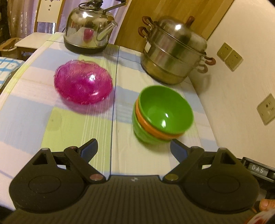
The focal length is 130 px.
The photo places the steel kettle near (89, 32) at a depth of 43.1 centimeters.
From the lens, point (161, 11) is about 51.4 centimeters away.
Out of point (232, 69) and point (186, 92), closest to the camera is point (232, 69).
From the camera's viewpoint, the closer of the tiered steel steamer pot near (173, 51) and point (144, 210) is point (144, 210).
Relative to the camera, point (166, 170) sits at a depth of 32.5 centimeters.
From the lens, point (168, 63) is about 49.2 centimeters away.
